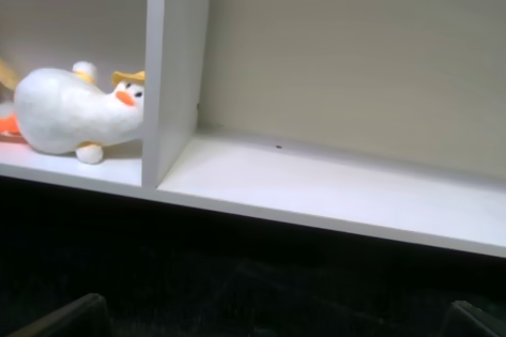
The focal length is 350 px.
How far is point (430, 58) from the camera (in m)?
0.437
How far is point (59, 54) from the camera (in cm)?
41.5
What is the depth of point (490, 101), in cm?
46.2
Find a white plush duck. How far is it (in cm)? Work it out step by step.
Pixel: (70, 118)
Endpoints: (40, 149), (54, 68)
Apparent size = √((54 - 40)² + (149 - 68)²) = 82 px
True size ≈ 7.3 cm
Distance from the camera = focal length × true size / apparent size = 350 × 7.3 / 82 = 31.2 cm
